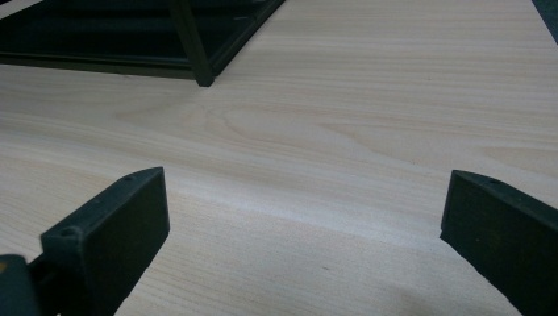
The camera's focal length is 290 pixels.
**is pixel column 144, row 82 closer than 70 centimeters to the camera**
Yes

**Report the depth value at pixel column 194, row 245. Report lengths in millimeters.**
About 187 millimeters.

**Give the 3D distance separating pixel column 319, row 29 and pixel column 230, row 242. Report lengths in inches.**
Roughly 11.9 inches.

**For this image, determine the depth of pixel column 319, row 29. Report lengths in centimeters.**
Close to 37.2 centimeters.

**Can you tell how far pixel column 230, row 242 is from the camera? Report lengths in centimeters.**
Maybe 18.4 centimeters.

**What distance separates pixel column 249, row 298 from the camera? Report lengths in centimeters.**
Looks like 16.0 centimeters.

